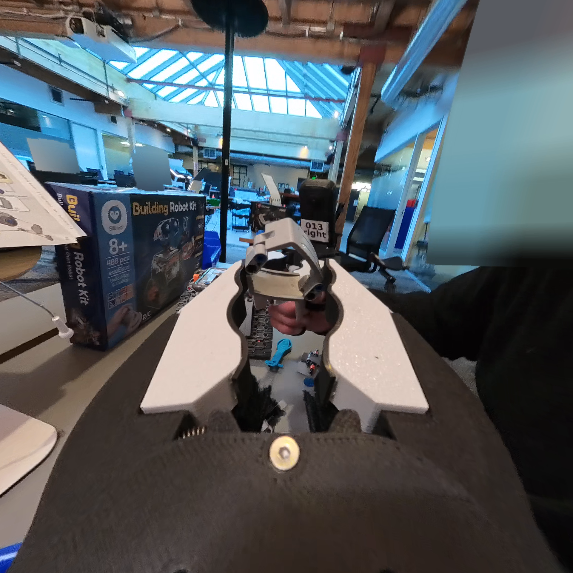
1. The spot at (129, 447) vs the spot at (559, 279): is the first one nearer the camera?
Yes
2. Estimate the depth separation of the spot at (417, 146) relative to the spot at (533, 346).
The depth of the spot at (417, 146) exceeds that of the spot at (533, 346) by 4196 mm.
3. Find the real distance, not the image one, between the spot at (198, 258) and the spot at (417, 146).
From the spot at (198, 258) to the spot at (417, 146) it is 5304 mm.
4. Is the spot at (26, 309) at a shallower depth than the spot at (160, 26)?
Yes
